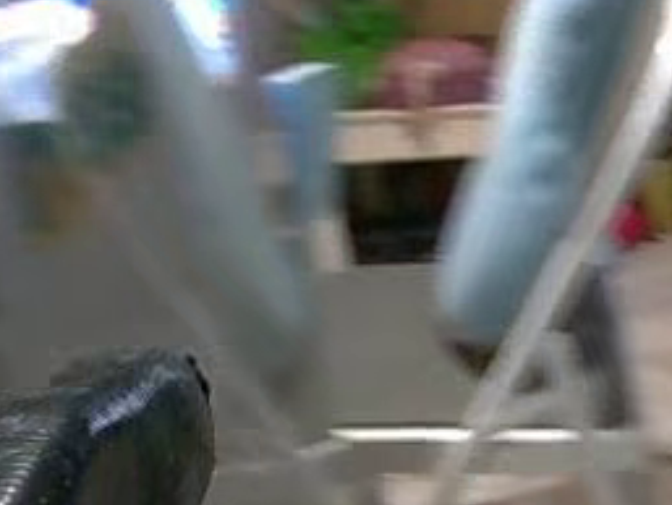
Question: Identify the one closer to the camera: point (150, 357) or point (639, 64).
Answer: Point (150, 357).

Question: Which is more close to camera, point (116, 145) or point (526, 375)?
Answer: Point (116, 145).

Question: Where along the depth axis is point (626, 92), counting from the camera?
Answer: 0.860 m.

Question: How far is point (626, 92) from point (150, 357)?
Answer: 0.818 m.

